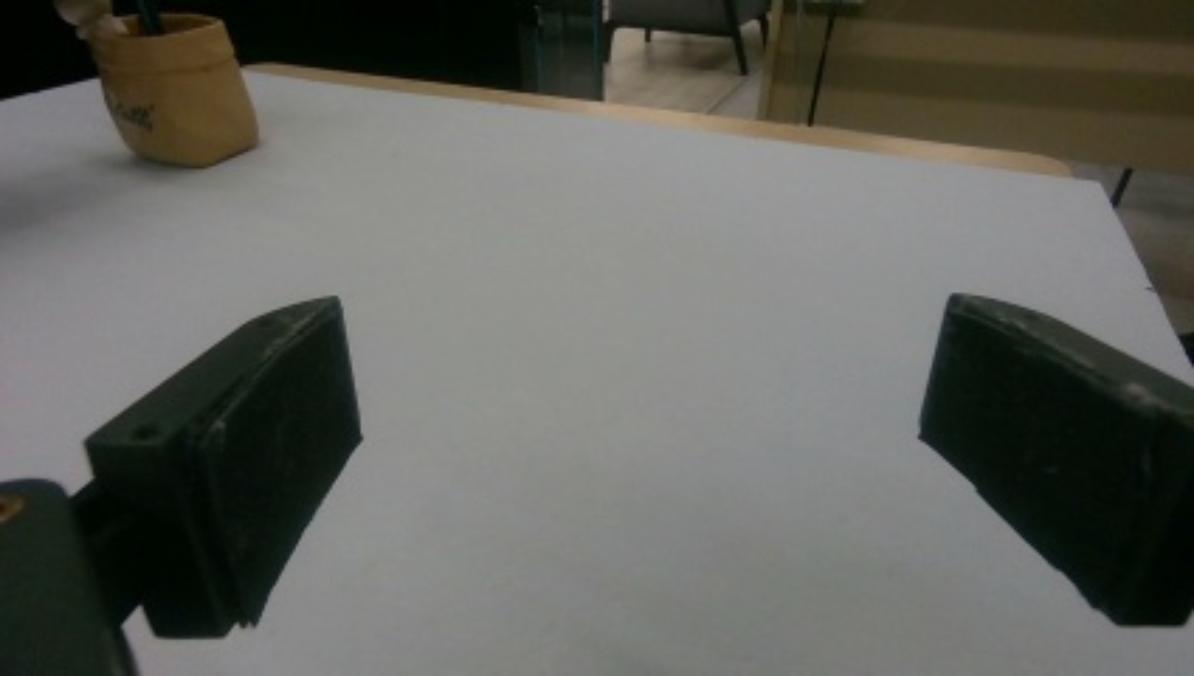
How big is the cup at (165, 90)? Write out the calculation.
Actual span ≈ 7.9 cm
Endpoints: (110, 109), (239, 66)
Span in pixels = sqrt((239 - 110)^2 + (109 - 66)^2) = 136 px
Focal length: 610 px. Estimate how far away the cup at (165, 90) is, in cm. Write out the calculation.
Depth = focal length * actual span / span in pixels = 610 * 7.9 / 136 = 35.4 cm
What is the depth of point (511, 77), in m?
1.568
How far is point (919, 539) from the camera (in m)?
0.161
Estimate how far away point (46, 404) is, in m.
0.212
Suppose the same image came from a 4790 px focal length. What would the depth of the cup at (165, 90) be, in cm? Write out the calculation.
Depth = focal length * actual span / span in pixels = 4790 * 7.9 / 136 = 278.2 cm
